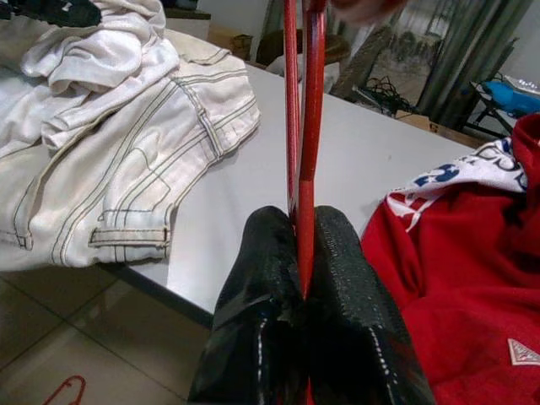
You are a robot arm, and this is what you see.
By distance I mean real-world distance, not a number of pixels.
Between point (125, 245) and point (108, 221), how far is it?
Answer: 2.0 cm.
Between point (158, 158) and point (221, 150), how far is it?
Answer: 8.9 cm.
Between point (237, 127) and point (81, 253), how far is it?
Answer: 26.3 cm.
